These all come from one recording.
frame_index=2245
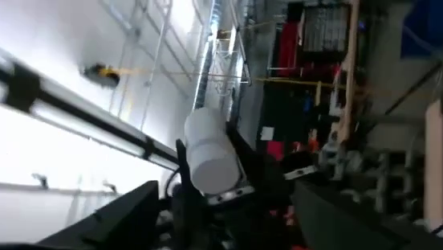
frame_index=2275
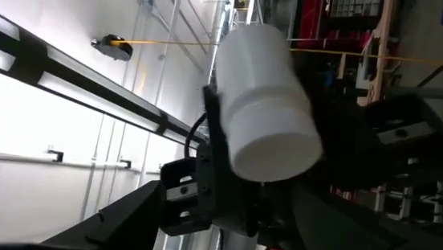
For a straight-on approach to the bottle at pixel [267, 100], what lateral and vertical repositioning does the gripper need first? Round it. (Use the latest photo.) 1 centimetre to the right / 4 centimetres up
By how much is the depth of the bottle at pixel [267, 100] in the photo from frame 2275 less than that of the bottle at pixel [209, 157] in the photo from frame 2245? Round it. 9 centimetres
